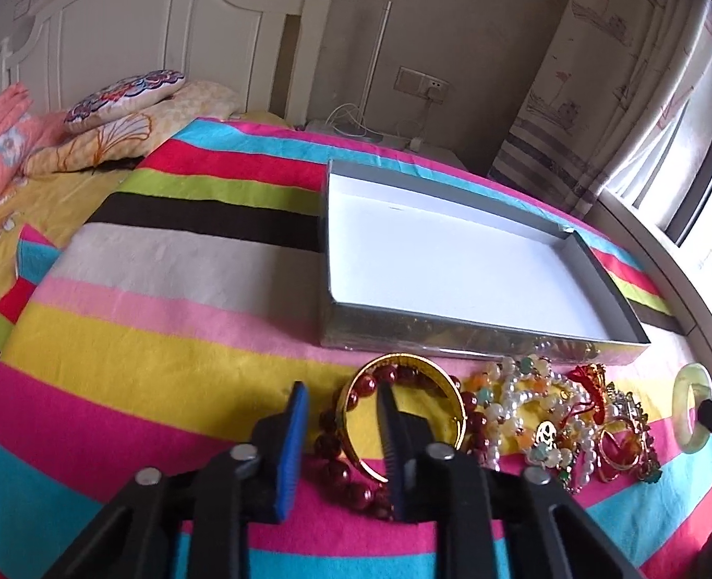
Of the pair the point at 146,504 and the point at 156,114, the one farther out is the point at 156,114.
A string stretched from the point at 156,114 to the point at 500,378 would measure 848 millimeters.
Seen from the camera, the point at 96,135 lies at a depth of 526 millimeters.
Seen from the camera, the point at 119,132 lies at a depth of 537 millimeters.
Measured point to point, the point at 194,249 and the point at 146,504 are 170 millimeters apart.
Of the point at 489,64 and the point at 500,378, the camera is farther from the point at 489,64.
